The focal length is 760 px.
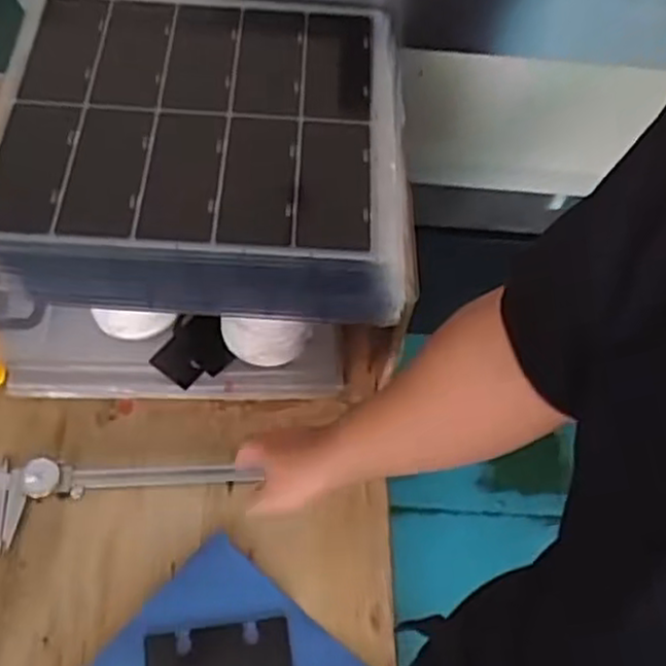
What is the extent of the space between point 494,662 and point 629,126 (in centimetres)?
62.0

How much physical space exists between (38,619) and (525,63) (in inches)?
27.73

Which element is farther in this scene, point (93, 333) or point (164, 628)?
point (93, 333)

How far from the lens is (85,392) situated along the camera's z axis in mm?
800

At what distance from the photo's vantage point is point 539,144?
848 millimetres

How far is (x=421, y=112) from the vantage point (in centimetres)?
81.0

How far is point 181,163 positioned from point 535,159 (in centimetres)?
41.8

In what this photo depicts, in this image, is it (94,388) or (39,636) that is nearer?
(39,636)

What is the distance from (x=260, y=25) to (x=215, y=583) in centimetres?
52.3

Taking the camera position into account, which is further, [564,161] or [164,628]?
[564,161]

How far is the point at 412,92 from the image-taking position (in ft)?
2.597

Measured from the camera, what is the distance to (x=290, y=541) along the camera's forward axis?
0.748 metres

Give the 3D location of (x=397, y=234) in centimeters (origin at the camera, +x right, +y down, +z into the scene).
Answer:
(5.6, -8.5, 65.0)

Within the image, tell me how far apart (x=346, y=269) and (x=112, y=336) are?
33.5cm

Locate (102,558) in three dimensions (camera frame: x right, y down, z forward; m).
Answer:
(-0.223, 0.217, 0.731)

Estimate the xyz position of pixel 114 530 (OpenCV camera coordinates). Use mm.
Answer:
(-214, 193, 741)

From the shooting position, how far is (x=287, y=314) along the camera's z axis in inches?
25.07

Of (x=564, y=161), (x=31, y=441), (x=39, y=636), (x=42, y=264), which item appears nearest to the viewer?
(x=42, y=264)

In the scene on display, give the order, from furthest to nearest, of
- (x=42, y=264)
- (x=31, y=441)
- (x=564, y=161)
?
(x=564, y=161) > (x=31, y=441) > (x=42, y=264)

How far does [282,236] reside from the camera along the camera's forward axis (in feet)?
2.553

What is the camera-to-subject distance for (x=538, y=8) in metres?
0.691

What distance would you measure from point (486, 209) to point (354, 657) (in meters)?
0.646

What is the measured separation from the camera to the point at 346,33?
710 mm
